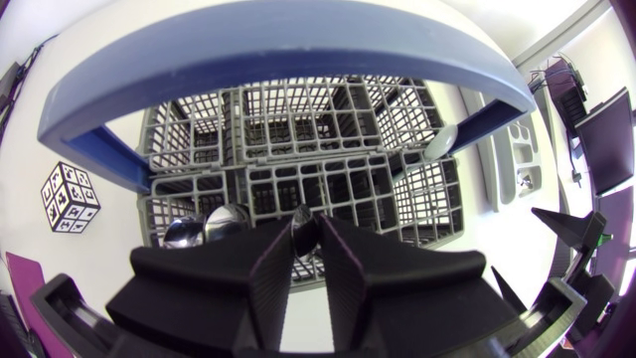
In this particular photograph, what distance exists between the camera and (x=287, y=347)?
0.635 feet

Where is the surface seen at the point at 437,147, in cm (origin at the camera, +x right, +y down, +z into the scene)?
(8.8, -1.0, 13.6)

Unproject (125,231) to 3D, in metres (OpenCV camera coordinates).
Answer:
(-0.214, 0.081, 0.190)

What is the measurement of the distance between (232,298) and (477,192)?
0.40 m

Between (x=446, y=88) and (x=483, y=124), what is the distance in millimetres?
298

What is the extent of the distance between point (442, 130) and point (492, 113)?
0.124 feet

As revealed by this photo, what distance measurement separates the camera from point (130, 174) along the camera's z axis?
0.08 m

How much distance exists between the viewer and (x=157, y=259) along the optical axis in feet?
0.12

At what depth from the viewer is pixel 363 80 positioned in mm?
160

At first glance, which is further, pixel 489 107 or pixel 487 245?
pixel 487 245

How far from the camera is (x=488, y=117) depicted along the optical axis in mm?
103

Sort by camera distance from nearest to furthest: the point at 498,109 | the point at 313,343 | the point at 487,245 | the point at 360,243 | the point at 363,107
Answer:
the point at 360,243 < the point at 498,109 < the point at 363,107 < the point at 313,343 < the point at 487,245

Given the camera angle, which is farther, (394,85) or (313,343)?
(313,343)

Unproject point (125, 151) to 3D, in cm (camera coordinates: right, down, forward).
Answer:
(-8.3, -0.5, 7.7)

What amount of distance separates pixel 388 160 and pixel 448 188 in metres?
0.06

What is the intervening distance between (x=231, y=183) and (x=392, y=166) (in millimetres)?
104

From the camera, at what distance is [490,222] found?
0.957 feet

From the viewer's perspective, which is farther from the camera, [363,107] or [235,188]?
[363,107]

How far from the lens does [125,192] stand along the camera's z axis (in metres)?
0.20

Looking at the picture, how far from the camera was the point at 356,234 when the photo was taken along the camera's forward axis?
7.3 cm

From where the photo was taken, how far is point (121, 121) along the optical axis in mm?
219

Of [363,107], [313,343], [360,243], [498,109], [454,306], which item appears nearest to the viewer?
[454,306]

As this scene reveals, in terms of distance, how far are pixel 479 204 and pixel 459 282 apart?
0.36 m
